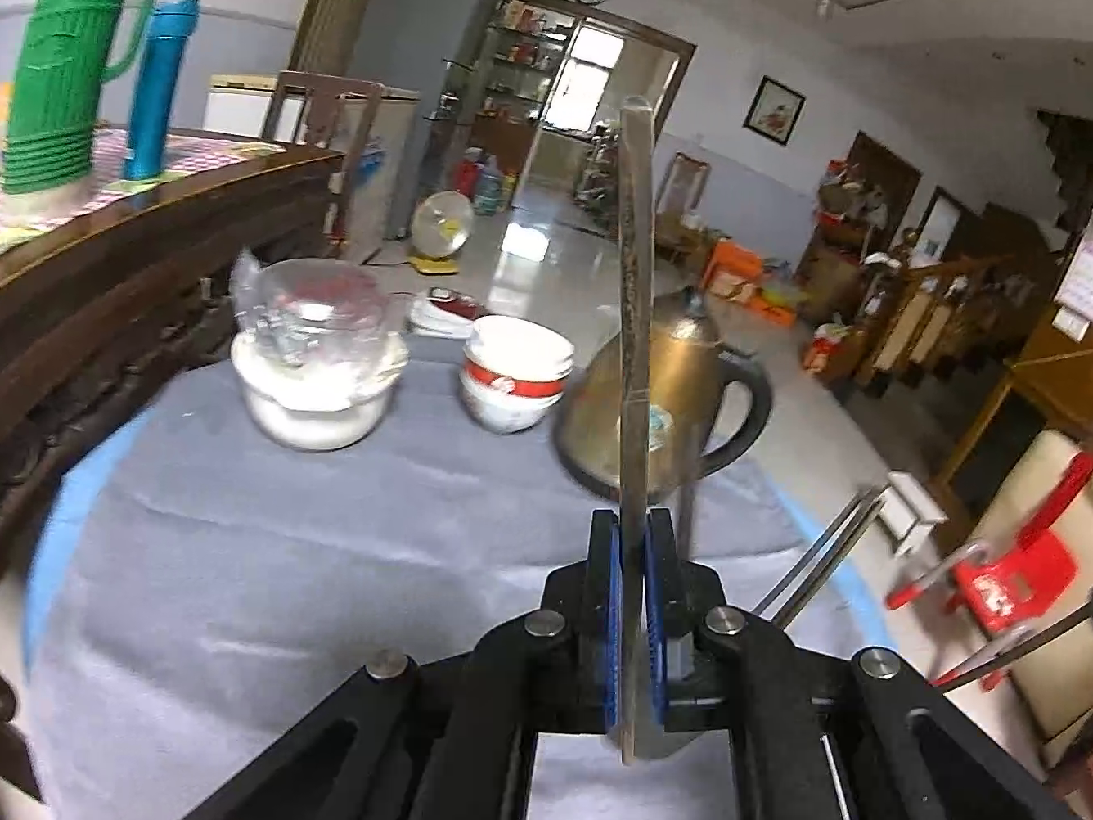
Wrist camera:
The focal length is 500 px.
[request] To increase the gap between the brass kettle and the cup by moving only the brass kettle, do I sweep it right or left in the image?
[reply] Right.
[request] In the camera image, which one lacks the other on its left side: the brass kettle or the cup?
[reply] The cup.
